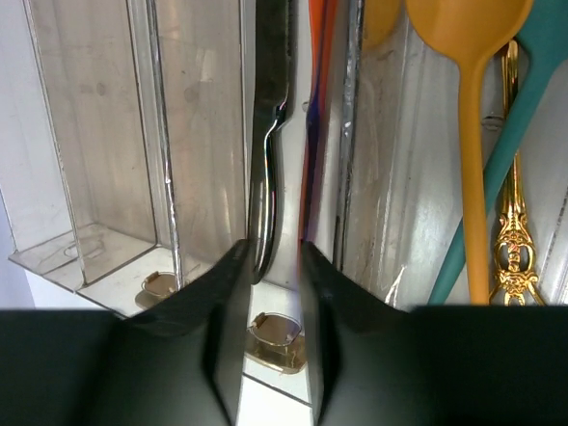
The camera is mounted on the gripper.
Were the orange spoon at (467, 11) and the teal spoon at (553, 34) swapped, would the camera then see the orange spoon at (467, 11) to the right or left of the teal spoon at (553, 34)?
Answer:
Right
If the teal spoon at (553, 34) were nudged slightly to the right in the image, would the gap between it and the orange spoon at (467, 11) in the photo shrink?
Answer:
No
